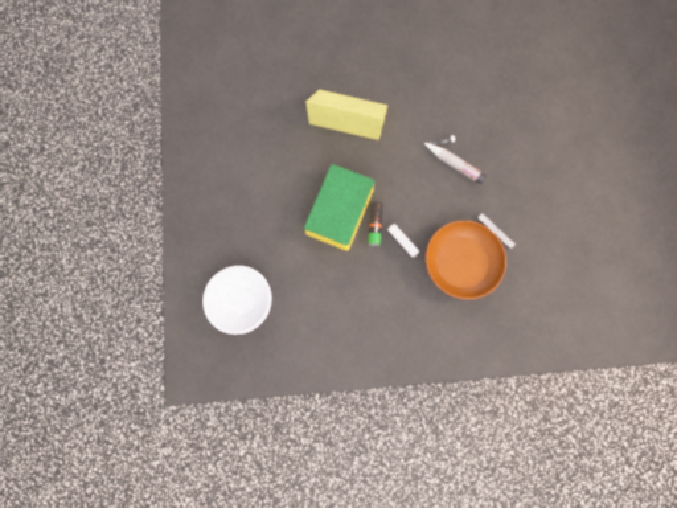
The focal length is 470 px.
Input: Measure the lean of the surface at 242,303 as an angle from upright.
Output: roughly 90°
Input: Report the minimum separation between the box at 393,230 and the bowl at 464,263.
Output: roughly 11 millimetres
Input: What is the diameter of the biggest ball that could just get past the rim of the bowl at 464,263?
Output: roughly 111 millimetres
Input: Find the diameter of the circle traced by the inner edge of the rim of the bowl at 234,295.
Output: roughly 90 millimetres
